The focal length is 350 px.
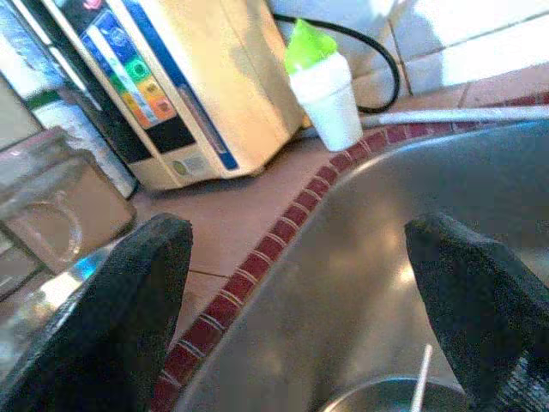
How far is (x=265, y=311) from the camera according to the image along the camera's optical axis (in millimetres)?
233

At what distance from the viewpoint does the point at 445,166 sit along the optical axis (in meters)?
0.275

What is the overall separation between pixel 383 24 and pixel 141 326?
0.354 metres

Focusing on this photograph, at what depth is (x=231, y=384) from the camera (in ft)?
0.675

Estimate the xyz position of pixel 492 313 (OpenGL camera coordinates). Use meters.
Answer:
(0.043, -0.022, -0.066)

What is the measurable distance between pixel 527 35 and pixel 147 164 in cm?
38.9

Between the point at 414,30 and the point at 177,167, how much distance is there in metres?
0.275

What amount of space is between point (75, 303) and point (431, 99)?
0.338m

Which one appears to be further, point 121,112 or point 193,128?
point 121,112

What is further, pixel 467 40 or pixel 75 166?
pixel 75 166

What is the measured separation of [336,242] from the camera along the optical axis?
0.290 meters

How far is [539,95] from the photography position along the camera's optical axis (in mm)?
240

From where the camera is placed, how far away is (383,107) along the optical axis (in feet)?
1.126

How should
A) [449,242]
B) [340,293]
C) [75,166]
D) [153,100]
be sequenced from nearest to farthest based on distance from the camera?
1. [449,242]
2. [340,293]
3. [153,100]
4. [75,166]

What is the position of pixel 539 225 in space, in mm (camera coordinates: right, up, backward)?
(200, -17, -257)

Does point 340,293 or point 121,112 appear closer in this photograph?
point 340,293

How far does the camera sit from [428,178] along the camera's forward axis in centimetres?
28.6

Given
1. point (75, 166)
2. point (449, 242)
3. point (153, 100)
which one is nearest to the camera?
point (449, 242)

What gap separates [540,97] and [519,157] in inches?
1.70

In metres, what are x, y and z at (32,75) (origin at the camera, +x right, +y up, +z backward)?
(-0.354, 0.186, -0.498)

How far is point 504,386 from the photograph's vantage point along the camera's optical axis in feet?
0.210

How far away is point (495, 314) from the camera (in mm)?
66

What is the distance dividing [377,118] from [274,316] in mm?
200
